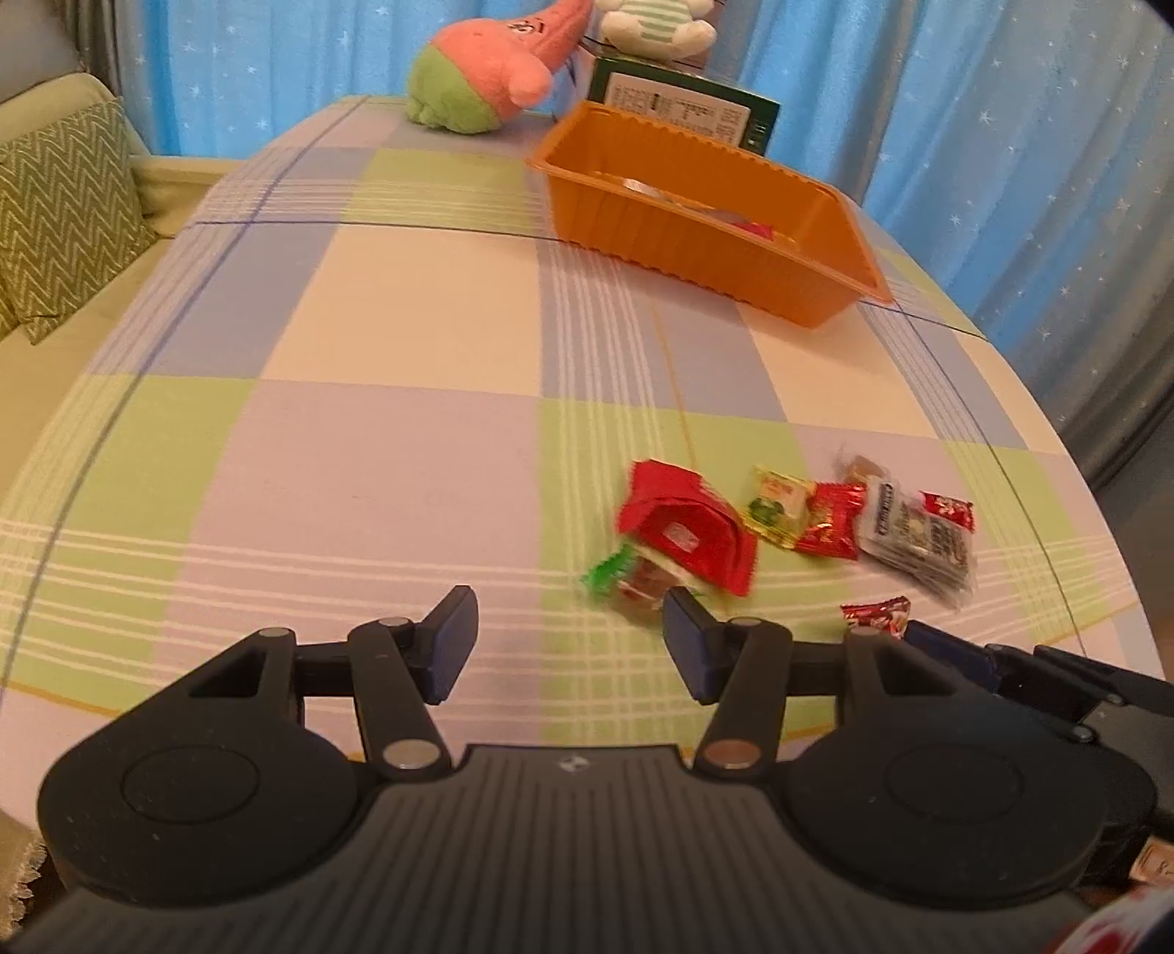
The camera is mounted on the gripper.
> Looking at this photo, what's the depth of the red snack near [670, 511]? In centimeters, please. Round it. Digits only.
22
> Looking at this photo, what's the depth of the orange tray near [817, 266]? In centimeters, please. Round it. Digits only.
32
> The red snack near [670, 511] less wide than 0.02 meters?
No.
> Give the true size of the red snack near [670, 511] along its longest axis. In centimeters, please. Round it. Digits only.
6
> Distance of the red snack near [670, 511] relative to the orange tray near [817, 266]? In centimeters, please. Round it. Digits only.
22
